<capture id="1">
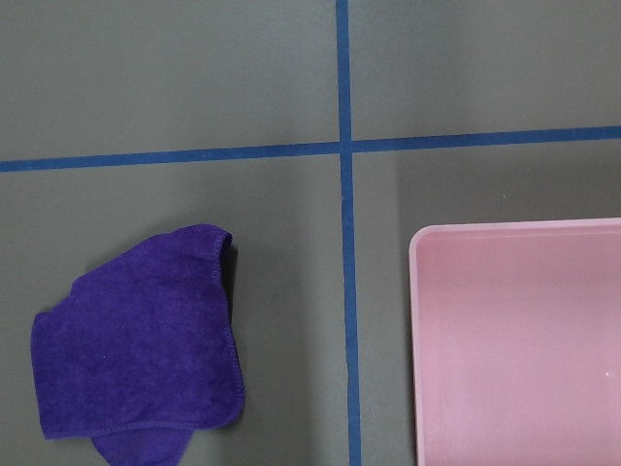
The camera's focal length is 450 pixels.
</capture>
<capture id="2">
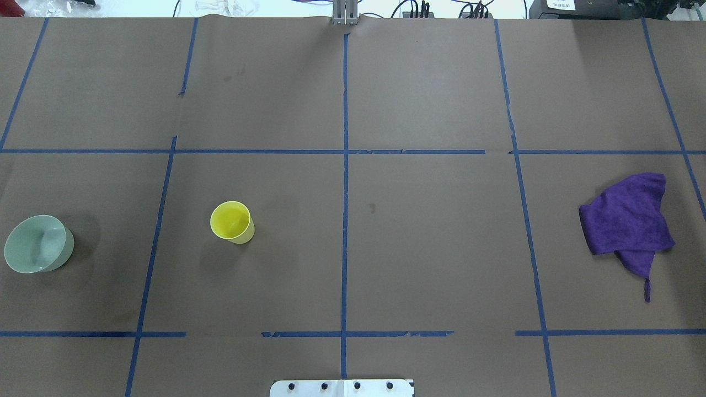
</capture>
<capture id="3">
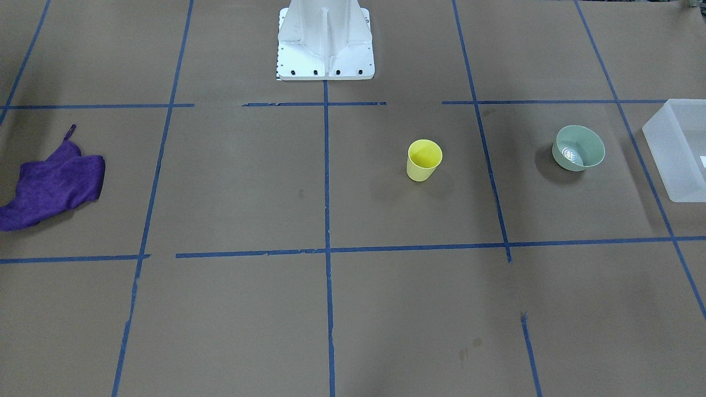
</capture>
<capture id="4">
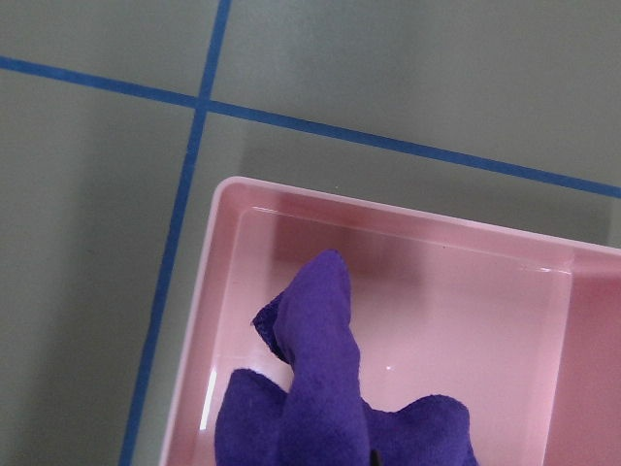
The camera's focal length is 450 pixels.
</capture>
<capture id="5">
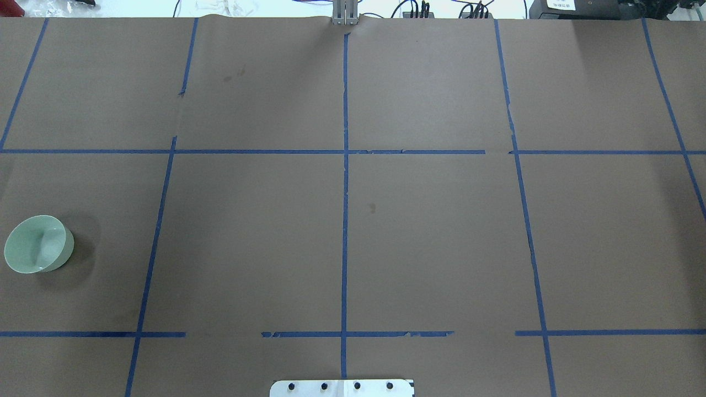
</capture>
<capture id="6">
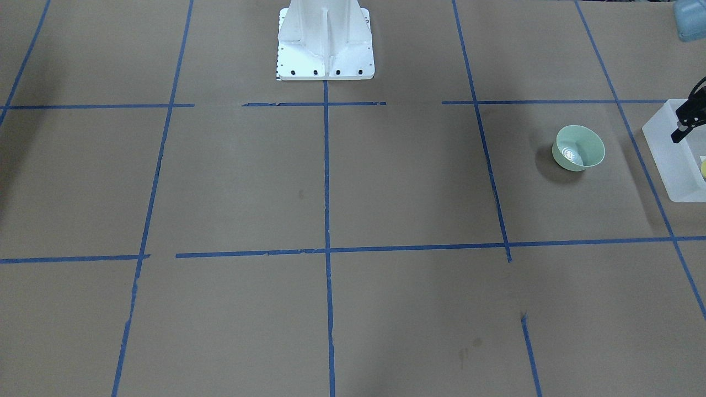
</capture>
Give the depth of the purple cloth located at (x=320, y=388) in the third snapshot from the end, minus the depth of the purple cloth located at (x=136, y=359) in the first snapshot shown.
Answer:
-24.1 centimeters
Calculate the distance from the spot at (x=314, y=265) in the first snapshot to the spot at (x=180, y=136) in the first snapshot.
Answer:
approx. 16.4 centimeters
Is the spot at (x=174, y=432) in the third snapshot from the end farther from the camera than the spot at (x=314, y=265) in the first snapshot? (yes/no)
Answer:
no
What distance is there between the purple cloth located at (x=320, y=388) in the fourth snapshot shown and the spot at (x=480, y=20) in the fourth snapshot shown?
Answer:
approx. 38.7 centimeters
